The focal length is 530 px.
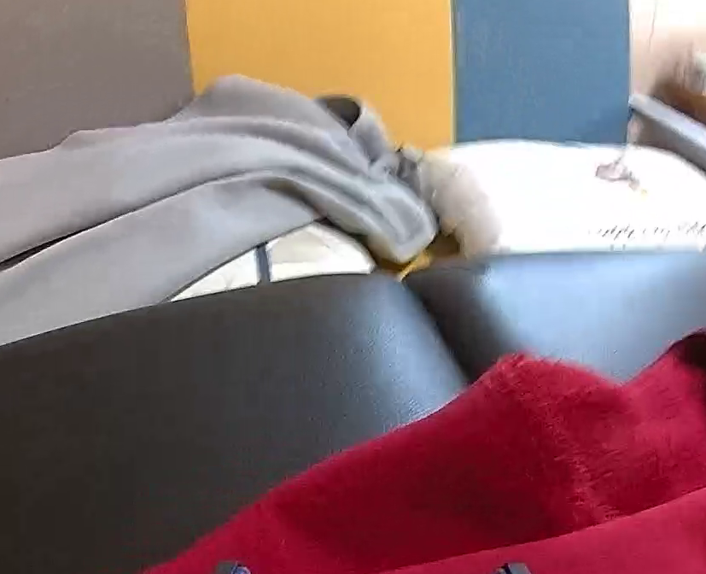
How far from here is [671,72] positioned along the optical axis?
1.155 m

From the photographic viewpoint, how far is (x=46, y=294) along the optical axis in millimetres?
437

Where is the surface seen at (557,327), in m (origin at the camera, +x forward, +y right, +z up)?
(0.272, 0.111, -0.018)

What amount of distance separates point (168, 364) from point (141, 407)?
0.100ft

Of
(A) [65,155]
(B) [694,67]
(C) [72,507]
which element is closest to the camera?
(C) [72,507]

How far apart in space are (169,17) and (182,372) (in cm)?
61.9

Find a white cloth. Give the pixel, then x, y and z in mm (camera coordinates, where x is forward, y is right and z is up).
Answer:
(603, 201), at (610, 310, 125)

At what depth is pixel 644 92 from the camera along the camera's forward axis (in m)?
1.184

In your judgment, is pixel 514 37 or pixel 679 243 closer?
pixel 679 243

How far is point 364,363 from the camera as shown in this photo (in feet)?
0.814

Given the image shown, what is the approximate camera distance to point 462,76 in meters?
0.773

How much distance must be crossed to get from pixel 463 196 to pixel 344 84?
0.252 meters

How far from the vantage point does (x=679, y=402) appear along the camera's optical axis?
7.33 inches

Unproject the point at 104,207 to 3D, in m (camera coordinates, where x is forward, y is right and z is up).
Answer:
(0.497, -0.252, 0.094)

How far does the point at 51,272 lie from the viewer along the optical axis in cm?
44.7

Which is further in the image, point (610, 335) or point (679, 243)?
point (679, 243)

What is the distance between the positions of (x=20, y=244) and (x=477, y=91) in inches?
26.47

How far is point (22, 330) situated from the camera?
0.419 m
